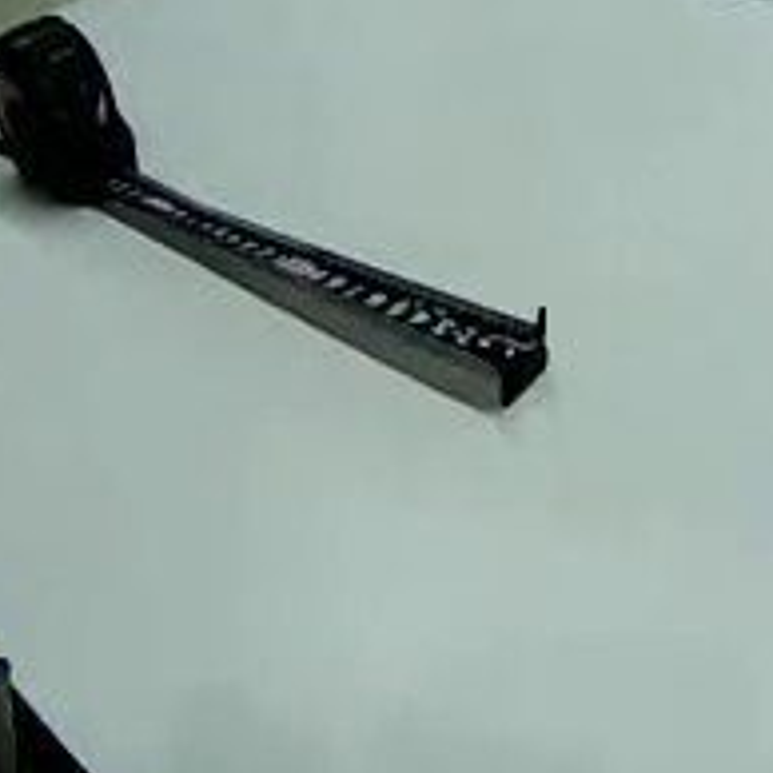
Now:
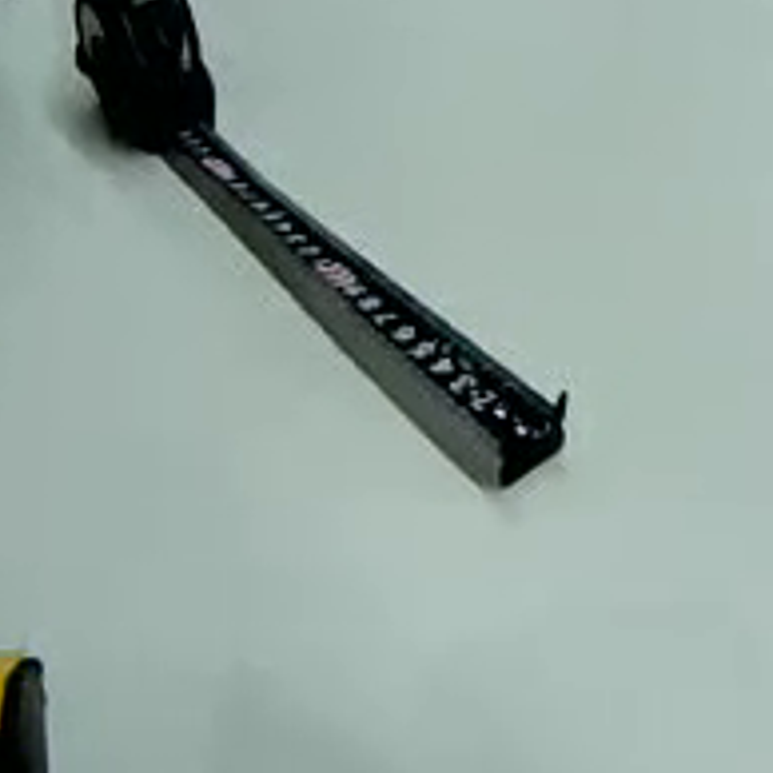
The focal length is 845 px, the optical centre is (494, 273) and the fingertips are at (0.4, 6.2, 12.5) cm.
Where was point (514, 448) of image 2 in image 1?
[509, 369]
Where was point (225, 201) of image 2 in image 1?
[168, 230]
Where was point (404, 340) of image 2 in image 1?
[377, 305]
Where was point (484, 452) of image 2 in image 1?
[479, 379]
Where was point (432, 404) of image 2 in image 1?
[417, 352]
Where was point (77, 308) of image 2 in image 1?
[45, 347]
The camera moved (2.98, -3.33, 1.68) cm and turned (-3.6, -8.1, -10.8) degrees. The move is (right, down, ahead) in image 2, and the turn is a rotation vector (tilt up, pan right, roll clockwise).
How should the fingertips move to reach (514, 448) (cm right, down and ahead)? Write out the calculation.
Match in image 1: (509, 369)
Lens distortion: small
With the camera's turn undone = (509, 369) rotated by (3.6, 8.1, 10.8) degrees = (615, 329)
Parallax in y = 329 − 448 = -119 px
Pixels from centre = 329 − 273 = 56 px
Depth = (focal length × move down − pixels from centre × move ahead) / parallax = (845 × (-3.33) − 56 × 1.68) / (-119) = (-2813.85 − 94.08) / (-119) = -2907.93 / (-119) = 24.4 cm
Right of the camera = (x − centre x) × depth / focal length = (514 − 494) × 24.4 / 845 = 0.6 cm
Down from the camera = (y − centre y) × depth / focal length = (448 − 273) × 24.4 / 845 = 5.1 cm
From the fingertips = (right, down, depth) − fingertips = (0.6, 5.1, 24.4) − (0.4, 6.2, 12.5) = (0.2, -1.1, 11.9) cm
Would closing now pinch that exact spot? no
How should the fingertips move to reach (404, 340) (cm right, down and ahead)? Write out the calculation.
Match in image 1: (377, 305)
Lens distortion: small
With the camera's turn undone = (377, 305) rotated by (3.6, 8.1, 10.8) degrees = (498, 241)
Parallax in y = 241 − 340 = -99 px
Pixels from centre = 241 − 273 = -32 px
Depth = (focal length × move down − pixels from centre × move ahead) / parallax = (845 × (-3.33) − (-32) × 1.68) / (-99) = (-2813.85 − (-53.76)) / (-99) = -2760.09 / (-99) = 27.9 cm
Right of the camera = (x − centre x) × depth / focal length = (404 − 494) × 27.9 / 845 = -3.0 cm
Down from the camera = (y − centre y) × depth / focal length = (340 − 273) × 27.9 / 845 = 2.2 cm
From the fingertips = (right, down, depth) − fingertips = (-3.0, 2.2, 27.9) − (0.4, 6.2, 12.5) = (-3.4, -4.0, 15.4) cm
Would closing now pinch that exact spot? no
